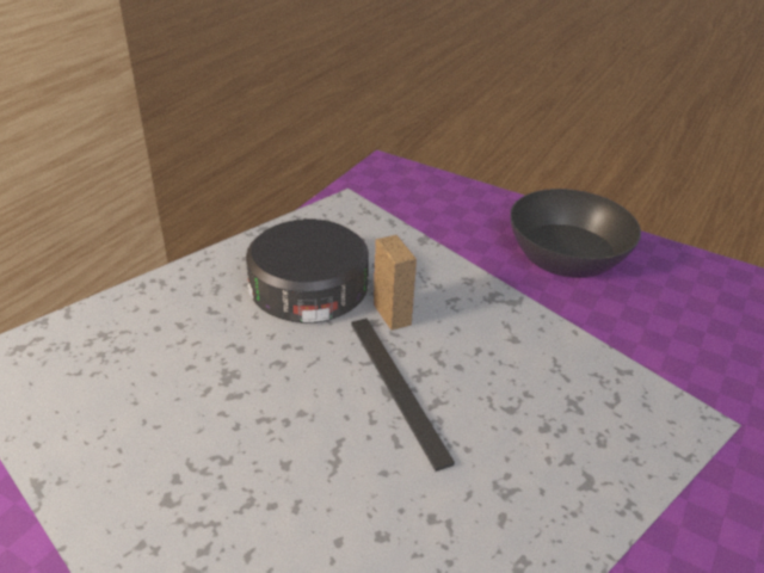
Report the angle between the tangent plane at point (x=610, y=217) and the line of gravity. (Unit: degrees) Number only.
25
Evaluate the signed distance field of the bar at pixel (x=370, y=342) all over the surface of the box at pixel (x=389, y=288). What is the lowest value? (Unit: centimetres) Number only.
1
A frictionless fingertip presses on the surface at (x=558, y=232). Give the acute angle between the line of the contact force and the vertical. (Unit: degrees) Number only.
0
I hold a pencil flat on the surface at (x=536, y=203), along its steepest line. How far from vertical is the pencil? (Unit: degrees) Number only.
22
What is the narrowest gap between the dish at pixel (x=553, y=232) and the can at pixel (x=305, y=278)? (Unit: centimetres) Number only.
12
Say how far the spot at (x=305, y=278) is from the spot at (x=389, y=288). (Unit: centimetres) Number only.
6
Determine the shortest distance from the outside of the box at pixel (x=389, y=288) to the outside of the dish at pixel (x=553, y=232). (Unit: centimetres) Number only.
11
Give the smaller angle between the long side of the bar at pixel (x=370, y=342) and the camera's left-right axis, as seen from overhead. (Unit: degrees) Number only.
67
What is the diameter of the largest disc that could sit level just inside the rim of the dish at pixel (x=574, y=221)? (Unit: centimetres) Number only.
10
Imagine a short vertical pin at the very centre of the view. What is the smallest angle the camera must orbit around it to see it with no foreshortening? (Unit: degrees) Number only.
38
